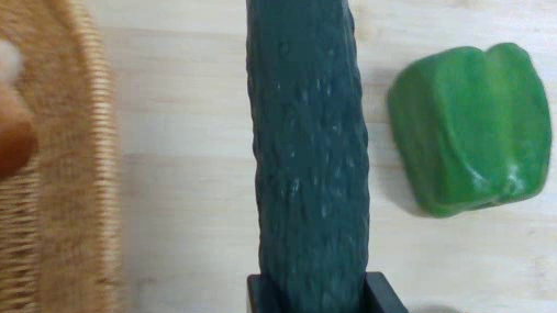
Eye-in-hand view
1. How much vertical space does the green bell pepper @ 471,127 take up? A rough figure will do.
0.06 metres
